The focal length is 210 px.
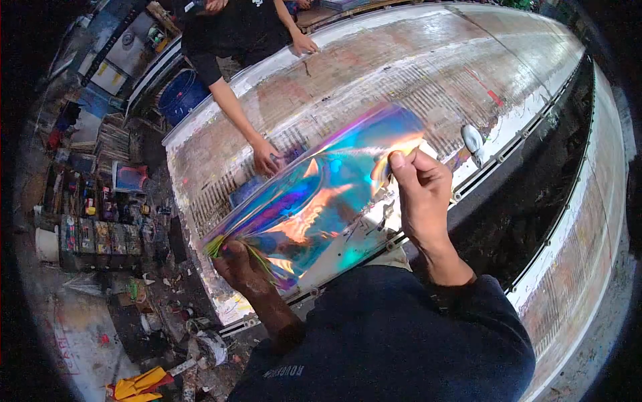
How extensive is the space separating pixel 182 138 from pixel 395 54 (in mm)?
1272

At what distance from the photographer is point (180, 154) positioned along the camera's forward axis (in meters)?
0.93

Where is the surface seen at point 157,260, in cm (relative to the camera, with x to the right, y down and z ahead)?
(-188.2, 58.8, 163.2)

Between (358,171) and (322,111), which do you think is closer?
(358,171)

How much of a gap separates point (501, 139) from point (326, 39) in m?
1.03

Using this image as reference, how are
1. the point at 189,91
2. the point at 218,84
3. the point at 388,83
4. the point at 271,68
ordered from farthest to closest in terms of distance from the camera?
the point at 189,91 → the point at 271,68 → the point at 388,83 → the point at 218,84

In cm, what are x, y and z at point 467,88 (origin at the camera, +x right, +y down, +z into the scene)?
(67.4, -57.3, 70.2)

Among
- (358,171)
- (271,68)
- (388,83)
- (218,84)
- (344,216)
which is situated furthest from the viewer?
(271,68)

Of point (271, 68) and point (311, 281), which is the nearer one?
point (311, 281)

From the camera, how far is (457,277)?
10.56 inches

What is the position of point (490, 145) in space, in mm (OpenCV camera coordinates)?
(688, -259, 637)

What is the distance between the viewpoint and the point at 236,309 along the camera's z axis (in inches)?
28.52

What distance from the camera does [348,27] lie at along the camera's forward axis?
2.831 feet

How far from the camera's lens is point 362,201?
0.24 metres

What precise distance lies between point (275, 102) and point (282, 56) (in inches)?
13.95

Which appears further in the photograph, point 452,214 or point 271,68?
point 452,214

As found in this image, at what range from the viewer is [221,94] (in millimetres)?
635

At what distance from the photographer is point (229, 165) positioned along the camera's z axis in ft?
2.80

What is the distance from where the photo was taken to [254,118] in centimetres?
87.9

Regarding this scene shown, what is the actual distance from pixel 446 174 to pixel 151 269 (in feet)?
8.62

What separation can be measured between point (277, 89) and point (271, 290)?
92.3cm

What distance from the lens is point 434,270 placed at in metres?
0.27

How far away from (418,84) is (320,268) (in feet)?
2.90
